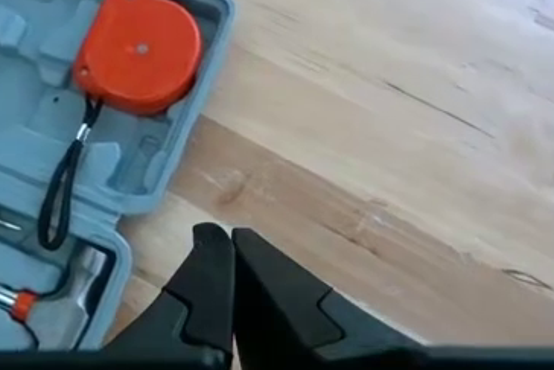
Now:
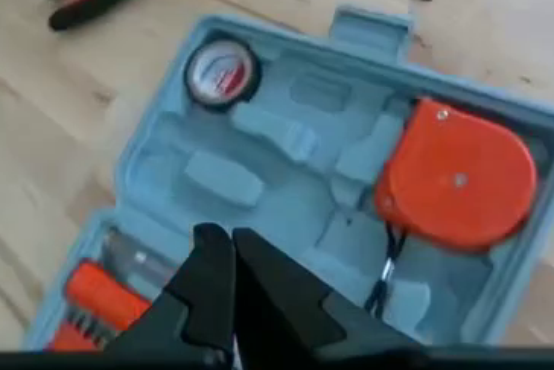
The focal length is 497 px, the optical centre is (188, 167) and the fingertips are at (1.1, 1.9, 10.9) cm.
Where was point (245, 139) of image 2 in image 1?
out of view
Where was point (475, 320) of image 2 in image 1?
[154, 169]
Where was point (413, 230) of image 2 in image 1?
[107, 98]
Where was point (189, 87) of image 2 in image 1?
out of view
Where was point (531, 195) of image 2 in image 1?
[196, 58]
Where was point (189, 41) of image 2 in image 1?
out of view
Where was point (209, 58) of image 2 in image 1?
out of view
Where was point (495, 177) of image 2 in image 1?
[169, 45]
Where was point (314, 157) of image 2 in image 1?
[23, 43]
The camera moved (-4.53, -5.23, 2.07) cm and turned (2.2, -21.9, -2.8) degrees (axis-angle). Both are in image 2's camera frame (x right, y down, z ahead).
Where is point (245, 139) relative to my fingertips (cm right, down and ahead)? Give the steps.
Match in image 1: out of view, so can't triangulate
Estimated depth: about 28.0 cm
Right of the camera = (x - centre x) * depth / focal length = (245 - 188) * 28.0 / 497 = 3.2 cm
Down from the camera = (y - centre y) * depth / focal length = (139 - 167) * 28.0 / 497 = -1.6 cm
From the fingertips = (right, down, depth) - fingertips = (3.2, -1.6, 28.0) - (1.1, 1.9, 10.9) = (2.1, -3.5, 17.1) cm
Between the fingers? no
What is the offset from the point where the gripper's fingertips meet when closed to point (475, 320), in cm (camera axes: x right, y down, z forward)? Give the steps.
Match in image 1: (154, 169)
Lens distortion: small
With the camera's turn undone = (154, 169) rotated by (-2.2, 21.9, 2.8) degrees = (349, 192)
Parallax in y = 192 - 320 = -128 px
Pixels from centre = 192 - 167 = 25 px
Depth = (focal length * move down - pixels from centre * move ahead) / parallax = (497 * (-5.23) - 25 * 2.07) / (-128) = (-2599.31 - 51.75) / (-128) = -2651.06 / (-128) = 20.7 cm
Right of the camera = (x - centre x) * depth / focal length = (475 - 188) * 20.7 / 497 = 12.0 cm
Down from the camera = (y - centre y) * depth / focal length = (320 - 167) * 20.7 / 497 = 6.4 cm
From the fingertips = (right, down, depth) - fingertips = (12.0, 6.4, 20.7) - (1.1, 1.9, 10.9) = (10.9, 4.5, 9.8) cm
Between the fingers? no
